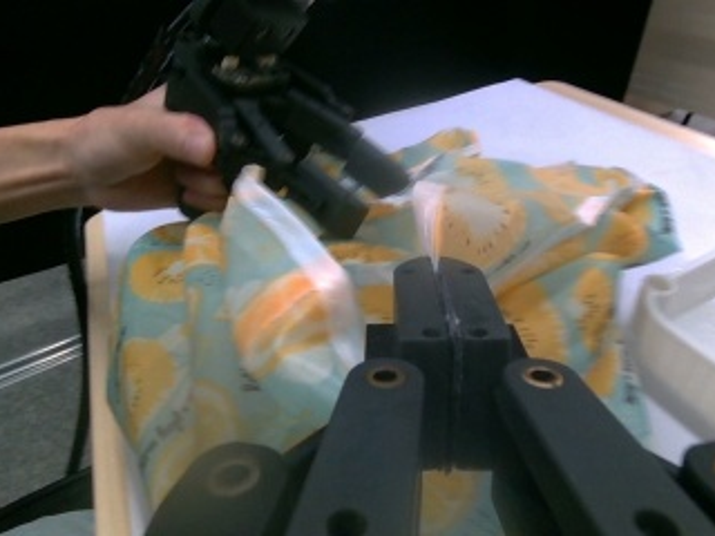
- Tell me which of the point at (39, 264) and the point at (88, 128) is more distant from the lens.
- The point at (39, 264) sits farther back.
- Please determine how far apart the point at (675, 68) and the point at (103, 199) are. In feet, please. A rough figure will do.
- Straight line: 6 ft.
- Please identify which of the point at (302, 52) and the point at (662, 90) is nearest the camera.
- Closer: the point at (302, 52)
- Give an estimate of the distance between the point at (88, 128) and the point at (662, 90). In feet, please. A rough figure will do.
- It's about 6 ft.
- What depth would a depth sensor at the camera report for the point at (103, 199), in feet? A rough figure will do.
- That's 1 ft.
- How far into the scene is the point at (48, 338), counting from the camera, in feet? A rough figure will do.
- Maybe 4 ft.
- Need depth of the point at (675, 68) from the camera. In feet, please. A rough figure will do.
- Its depth is about 5 ft.
